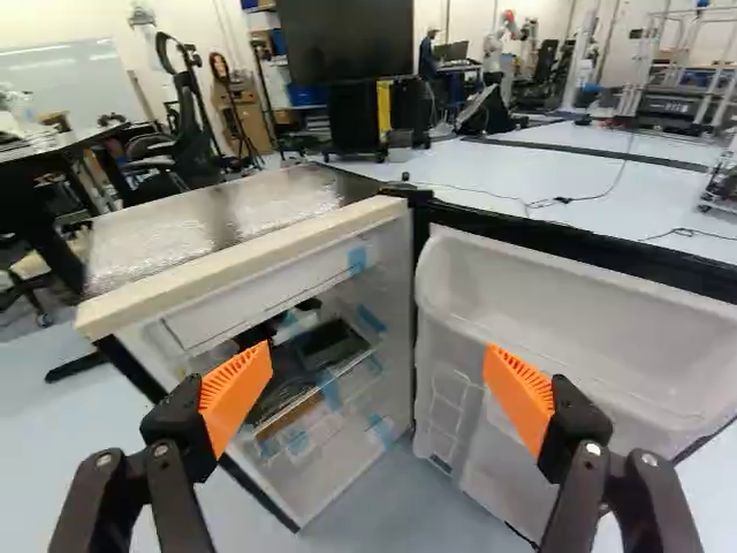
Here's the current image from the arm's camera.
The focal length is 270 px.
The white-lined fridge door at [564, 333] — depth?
373 millimetres.
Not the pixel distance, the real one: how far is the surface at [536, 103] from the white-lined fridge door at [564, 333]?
7822 millimetres
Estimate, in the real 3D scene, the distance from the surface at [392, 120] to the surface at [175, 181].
Looks like 3911 millimetres.
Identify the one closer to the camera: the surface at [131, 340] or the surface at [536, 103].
The surface at [131, 340] sits closer.
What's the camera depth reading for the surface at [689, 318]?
The camera is 281 millimetres from the surface at [689, 318].
